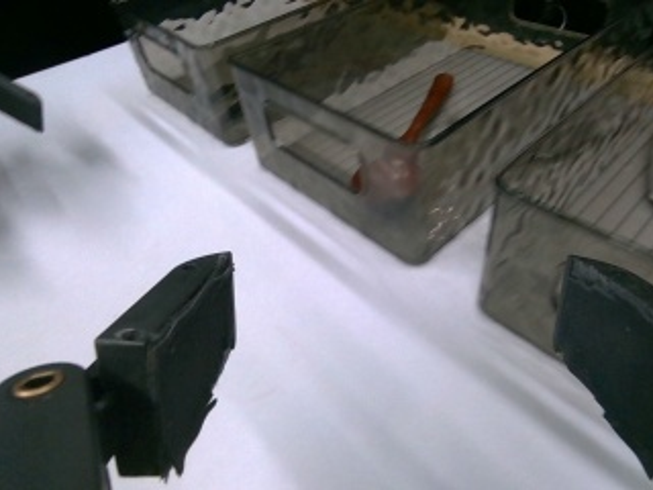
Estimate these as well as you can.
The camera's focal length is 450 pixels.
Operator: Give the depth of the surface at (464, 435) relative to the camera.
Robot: 17.1 centimeters
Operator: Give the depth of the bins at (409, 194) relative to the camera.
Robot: 20.3 centimeters
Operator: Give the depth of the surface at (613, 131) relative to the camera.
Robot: 24.3 centimeters
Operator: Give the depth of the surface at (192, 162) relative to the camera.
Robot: 33.4 centimeters
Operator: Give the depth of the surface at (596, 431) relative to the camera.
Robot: 16.3 centimeters
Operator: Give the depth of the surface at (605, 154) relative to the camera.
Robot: 25.3 centimeters
